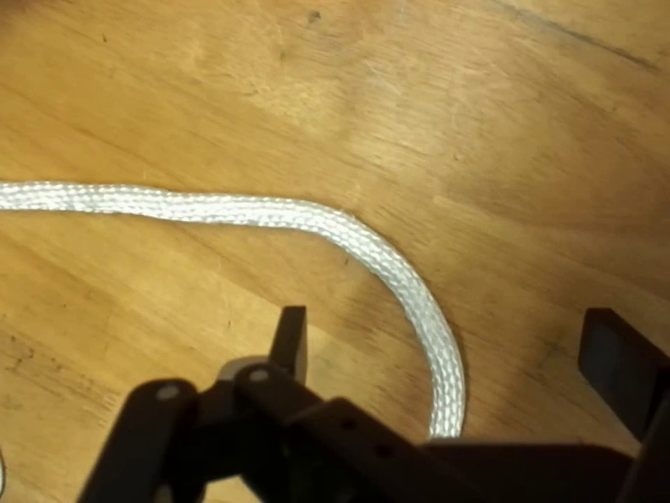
Depth comparison of the spot at (136, 332) and the spot at (655, 102): the farther is the spot at (136, 332).
The actual distance between the spot at (142, 105) and the spot at (655, 102) is close to twenty-two centimetres.
Along the camera's viewing axis, the spot at (424, 158) is twenty-one centimetres out.
